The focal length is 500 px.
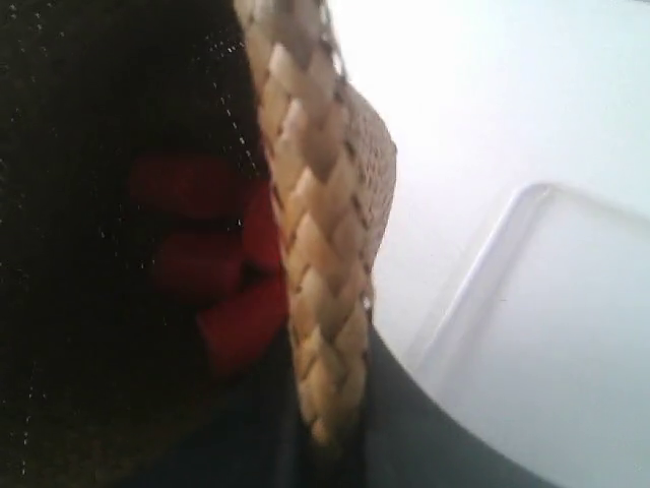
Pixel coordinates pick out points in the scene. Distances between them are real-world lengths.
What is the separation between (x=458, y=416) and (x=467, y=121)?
0.864 ft

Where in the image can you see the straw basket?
(310, 244)

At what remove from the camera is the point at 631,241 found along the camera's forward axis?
386mm

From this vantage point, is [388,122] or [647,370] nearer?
[647,370]

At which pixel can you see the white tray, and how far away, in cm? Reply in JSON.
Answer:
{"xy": [569, 336], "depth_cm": 35.5}

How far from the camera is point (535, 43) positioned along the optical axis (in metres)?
0.511

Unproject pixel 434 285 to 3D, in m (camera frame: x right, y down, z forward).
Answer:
(0.085, 0.049, 0.389)

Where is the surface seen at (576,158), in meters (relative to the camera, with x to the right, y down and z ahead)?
(0.216, -0.054, 0.432)

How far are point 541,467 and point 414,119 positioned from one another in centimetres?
30.4

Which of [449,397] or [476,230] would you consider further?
[476,230]

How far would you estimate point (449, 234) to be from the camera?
0.410 meters

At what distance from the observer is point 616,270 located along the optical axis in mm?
375

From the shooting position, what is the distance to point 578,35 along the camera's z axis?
50.8 centimetres

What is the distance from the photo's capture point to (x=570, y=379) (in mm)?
340

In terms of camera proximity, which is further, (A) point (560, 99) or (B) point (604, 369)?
(A) point (560, 99)

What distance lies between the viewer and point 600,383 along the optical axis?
336mm

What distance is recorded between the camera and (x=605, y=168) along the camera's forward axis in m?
0.422

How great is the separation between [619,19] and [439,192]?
0.916ft

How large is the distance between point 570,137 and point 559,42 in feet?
0.410
